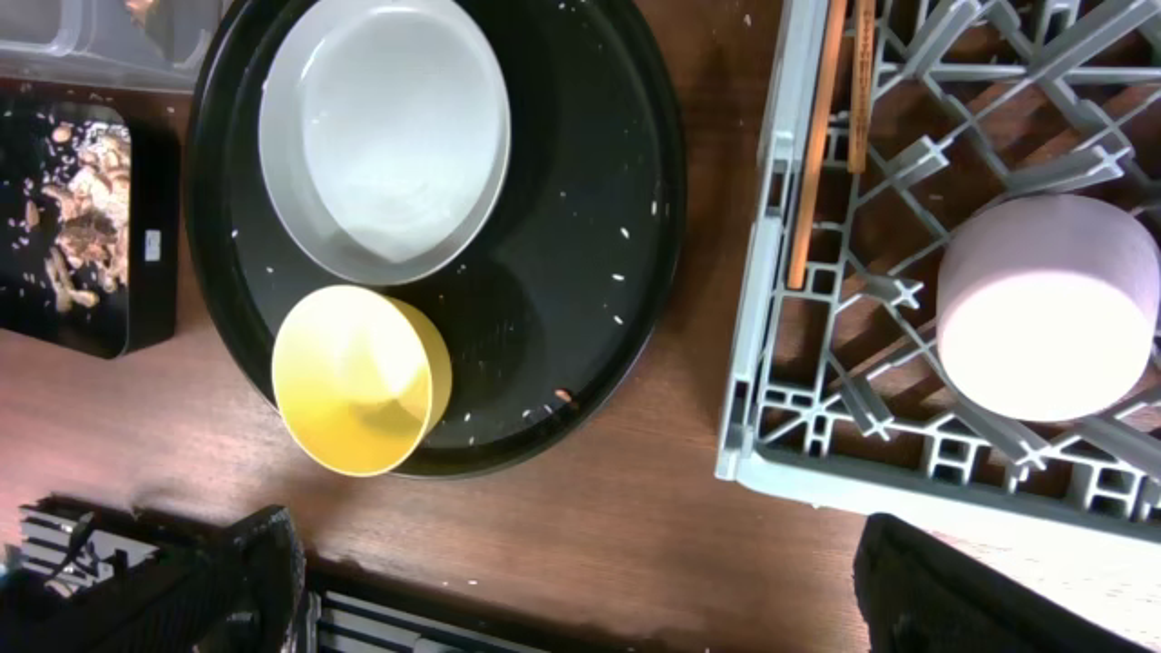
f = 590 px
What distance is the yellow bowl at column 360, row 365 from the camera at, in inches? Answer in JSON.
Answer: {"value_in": 16.3}
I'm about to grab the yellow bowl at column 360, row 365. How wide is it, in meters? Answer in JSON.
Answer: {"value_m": 0.116}
